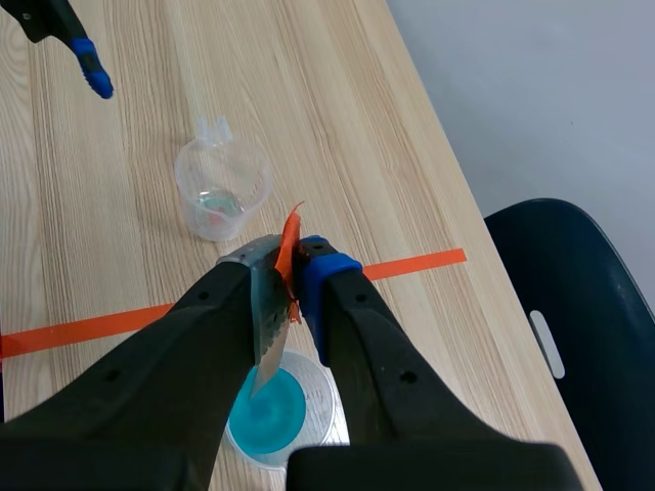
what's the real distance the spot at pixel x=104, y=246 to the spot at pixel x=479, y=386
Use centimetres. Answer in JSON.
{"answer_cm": 46.5}

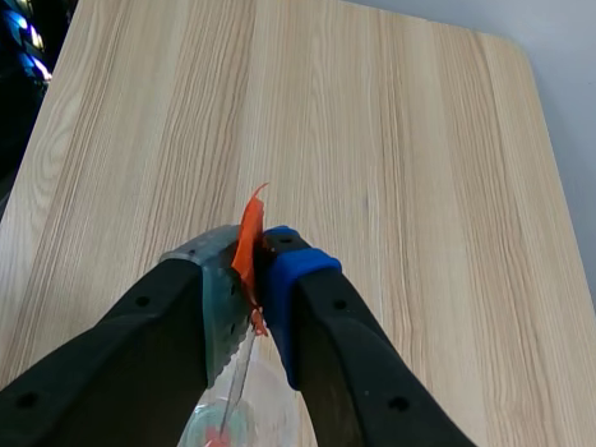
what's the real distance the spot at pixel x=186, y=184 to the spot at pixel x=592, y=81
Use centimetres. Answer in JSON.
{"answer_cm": 58.2}

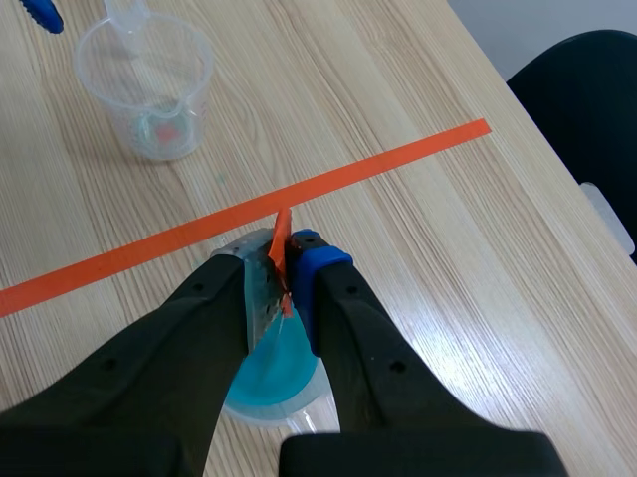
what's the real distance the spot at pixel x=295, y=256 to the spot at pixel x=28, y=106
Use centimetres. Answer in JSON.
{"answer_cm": 36.4}

